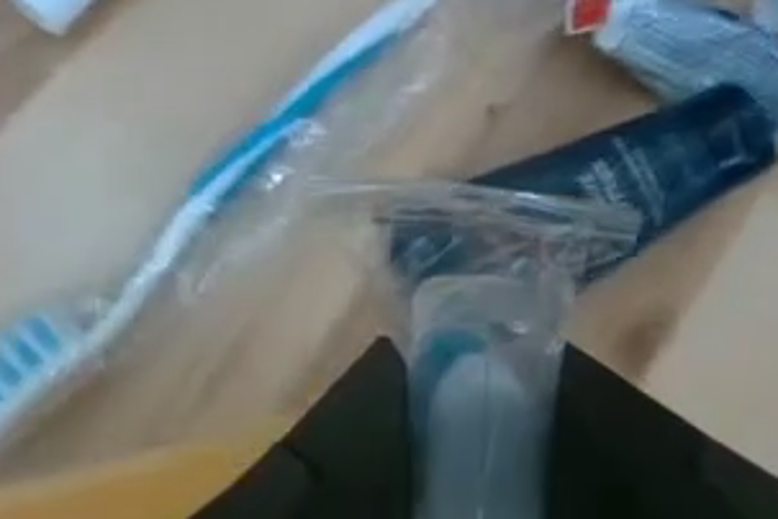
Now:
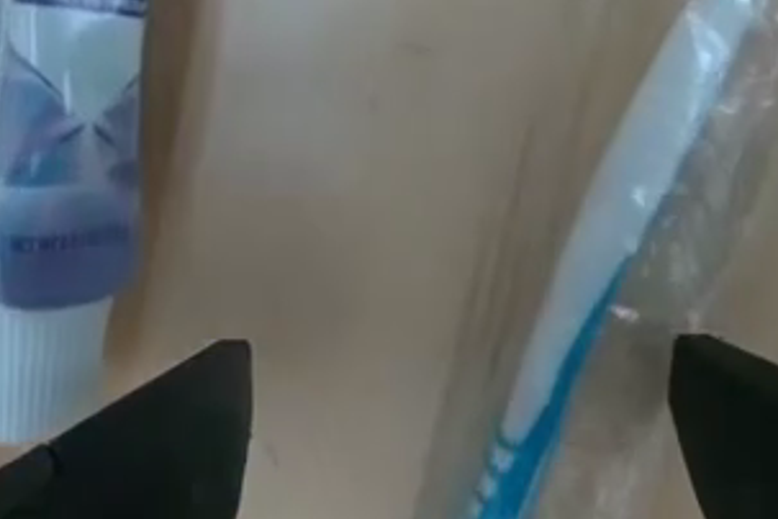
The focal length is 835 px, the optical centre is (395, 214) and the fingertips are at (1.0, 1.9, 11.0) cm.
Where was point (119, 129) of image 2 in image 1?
out of view
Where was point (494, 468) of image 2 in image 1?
[242, 138]
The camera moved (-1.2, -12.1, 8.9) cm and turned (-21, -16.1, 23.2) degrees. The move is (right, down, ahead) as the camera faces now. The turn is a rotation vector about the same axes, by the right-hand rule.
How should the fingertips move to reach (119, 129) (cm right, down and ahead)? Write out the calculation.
In image 1: out of view, so can't triangulate
Depth by eye ≈ 9.5 cm
Right of the camera = (x - centre x) · depth / focal length = (119 - 395) · 9.5 / 835 = -3.1 cm
Down from the camera = (y - centre y) · depth / focal length = (129 - 214) · 9.5 / 835 = -1.0 cm
Offset = (right, down, depth) - fingertips = (-3.1, -1.0, 9.5) - (1.0, 1.9, 11.0) = (-4.1, -2.9, -1.5) cm
Between the fingers? no
